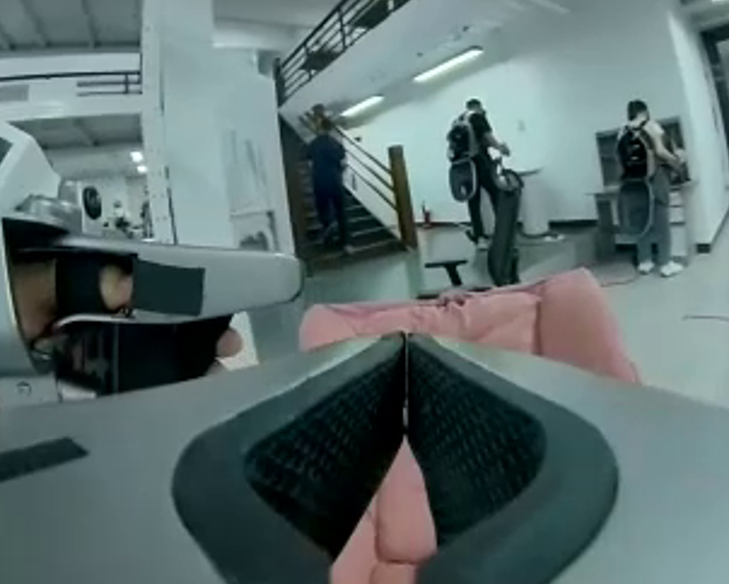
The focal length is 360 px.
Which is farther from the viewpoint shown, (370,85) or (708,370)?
(370,85)

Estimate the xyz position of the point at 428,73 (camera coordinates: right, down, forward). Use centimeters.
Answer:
(83.6, -289.6, 420.8)

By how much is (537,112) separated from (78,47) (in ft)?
13.52

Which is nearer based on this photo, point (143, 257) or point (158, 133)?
point (143, 257)

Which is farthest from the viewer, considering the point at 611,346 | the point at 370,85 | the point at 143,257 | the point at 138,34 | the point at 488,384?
the point at 370,85

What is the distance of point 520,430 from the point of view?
0.07m

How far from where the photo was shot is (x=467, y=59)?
3.70 meters

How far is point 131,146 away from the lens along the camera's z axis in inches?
50.92

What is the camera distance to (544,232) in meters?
3.82

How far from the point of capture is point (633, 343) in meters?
1.87

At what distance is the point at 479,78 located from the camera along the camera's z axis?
3.88 meters

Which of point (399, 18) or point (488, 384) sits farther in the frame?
point (399, 18)

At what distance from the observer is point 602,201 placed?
307.5 centimetres

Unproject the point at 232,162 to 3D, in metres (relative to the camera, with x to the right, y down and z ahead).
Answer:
(-1.372, -1.238, 3.473)

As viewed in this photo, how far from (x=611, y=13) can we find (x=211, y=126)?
3765 millimetres

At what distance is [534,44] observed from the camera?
10.232 ft

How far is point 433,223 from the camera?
16.562ft

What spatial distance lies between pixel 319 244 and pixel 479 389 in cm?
410.3

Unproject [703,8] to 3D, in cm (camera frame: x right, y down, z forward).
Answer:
(404.3, -298.1, 226.9)

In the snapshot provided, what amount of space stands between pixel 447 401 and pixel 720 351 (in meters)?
2.29

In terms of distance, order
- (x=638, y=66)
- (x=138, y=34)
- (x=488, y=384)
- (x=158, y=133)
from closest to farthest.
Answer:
1. (x=488, y=384)
2. (x=158, y=133)
3. (x=138, y=34)
4. (x=638, y=66)

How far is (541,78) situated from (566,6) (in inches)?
33.78

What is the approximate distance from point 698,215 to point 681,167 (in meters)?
0.60
